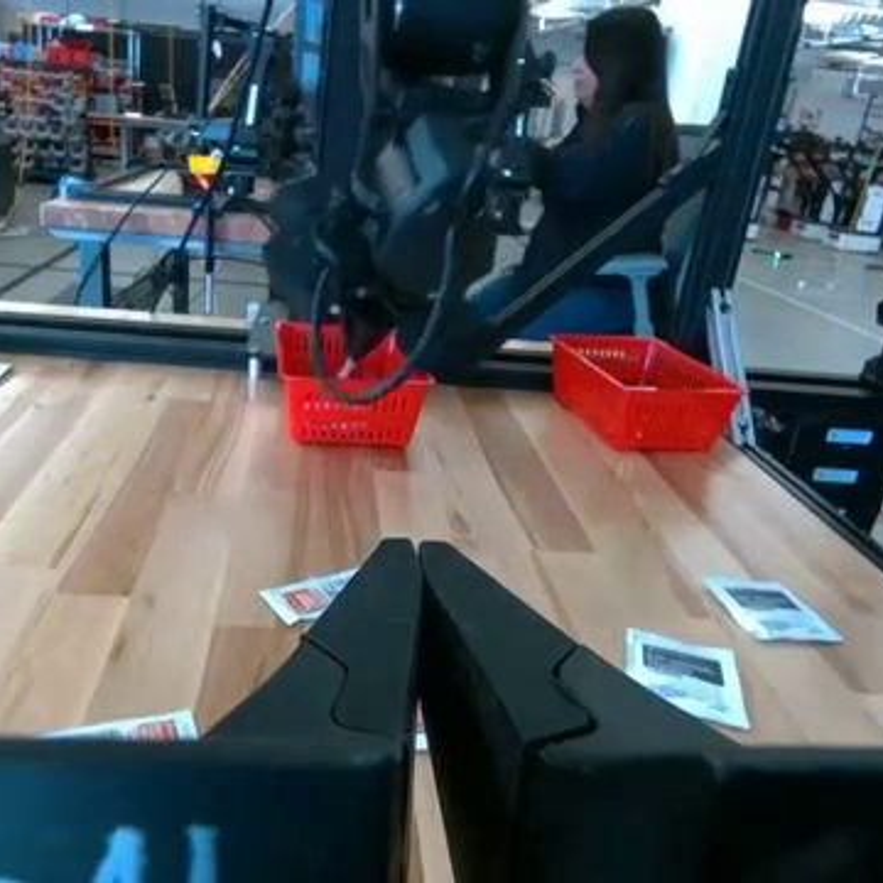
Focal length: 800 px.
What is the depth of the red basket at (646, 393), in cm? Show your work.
Actual size ≈ 15.5 cm
Opposite edges: (554, 388), (735, 400)
Apparent size = √((735 − 554)² + (400 − 388)²) = 181 px
Depth = focal length × actual size / apparent size = 800 × 15.5 / 181 = 68.5 cm
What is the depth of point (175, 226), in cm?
175.0
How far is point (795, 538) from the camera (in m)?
0.525
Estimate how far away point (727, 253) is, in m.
0.728
